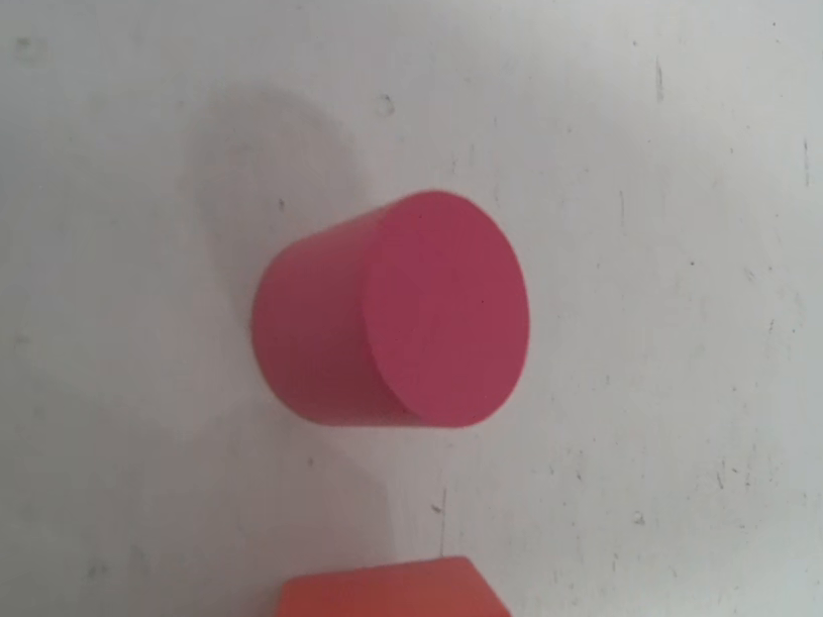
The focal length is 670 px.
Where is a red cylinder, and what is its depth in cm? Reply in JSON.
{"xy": [390, 307], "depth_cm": 8.3}
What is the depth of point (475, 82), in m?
0.137
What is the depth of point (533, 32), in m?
0.151
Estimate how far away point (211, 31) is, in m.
0.099
